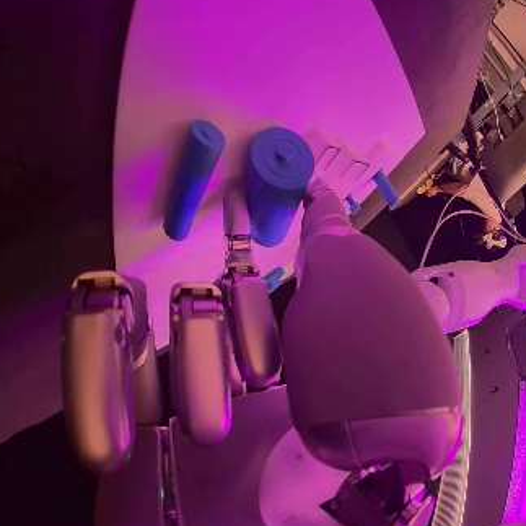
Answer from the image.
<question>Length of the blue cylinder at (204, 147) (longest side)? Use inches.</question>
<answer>1.9</answer>
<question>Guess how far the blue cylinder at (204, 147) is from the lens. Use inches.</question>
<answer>2.9</answer>
